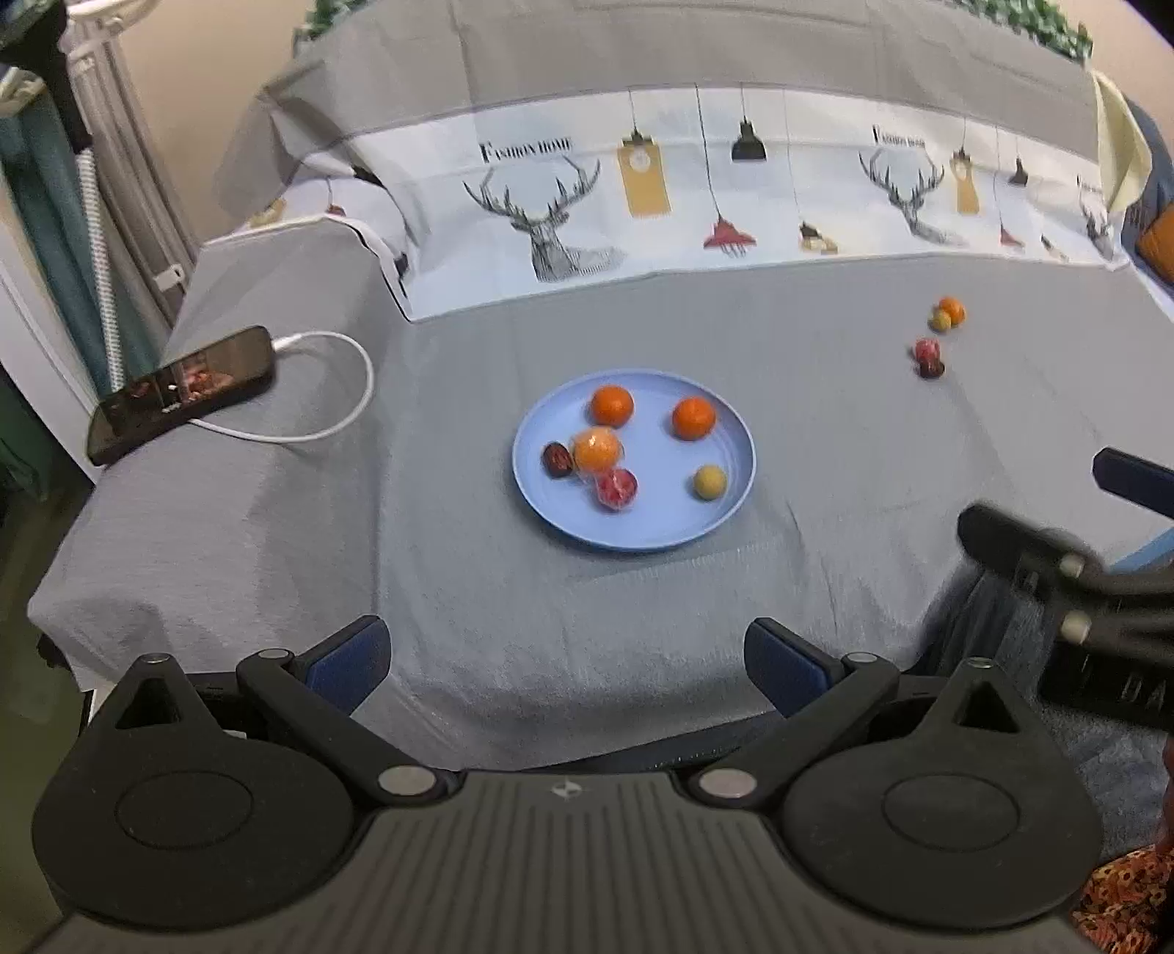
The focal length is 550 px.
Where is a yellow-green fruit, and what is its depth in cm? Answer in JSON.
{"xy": [711, 478], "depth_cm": 42.1}
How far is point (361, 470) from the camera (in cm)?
41.4
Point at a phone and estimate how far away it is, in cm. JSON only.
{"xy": [226, 372], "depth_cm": 32.5}
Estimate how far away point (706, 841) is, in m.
0.049
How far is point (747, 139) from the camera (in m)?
0.651
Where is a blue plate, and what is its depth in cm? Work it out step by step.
Pixel: (666, 514)
Edges: (512, 460), (756, 460)
Size in pixels = 756 − 512 = 244 px
Physical size ≈ 20.1 cm
Distance from the camera = focal length × physical size / size in pixels = 550 × 20.1 / 244 = 45.3 cm
